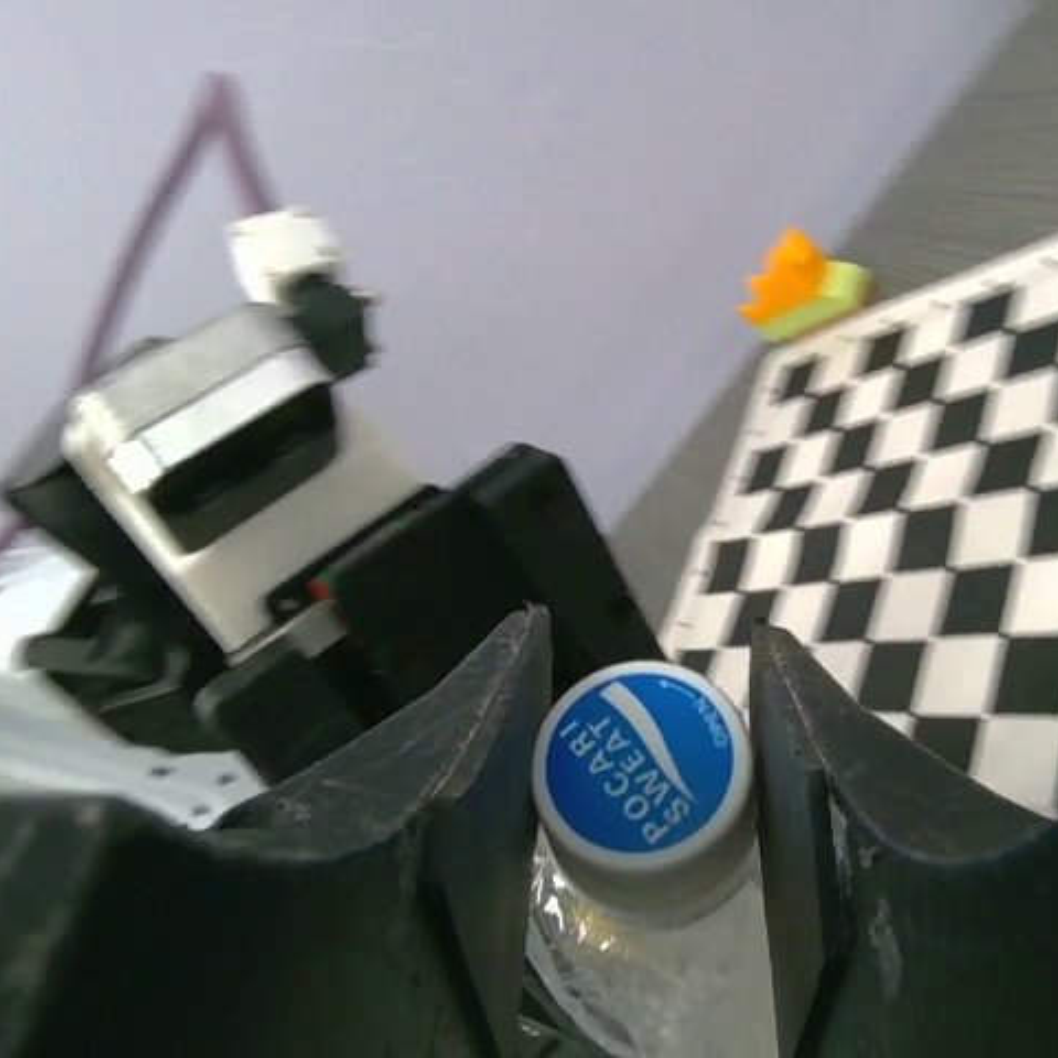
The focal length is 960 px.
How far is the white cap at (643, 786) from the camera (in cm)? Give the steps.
Physical size ~ 3.3 cm
Edges: (643, 662), (643, 915)
Size in pixels = 915 - 662 = 253 px
Distance = focal length * physical size / size in pixels = 960 * 3.3 / 253 = 12.5 cm
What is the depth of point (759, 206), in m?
0.769
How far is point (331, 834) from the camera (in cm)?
6.6
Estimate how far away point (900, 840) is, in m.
0.065
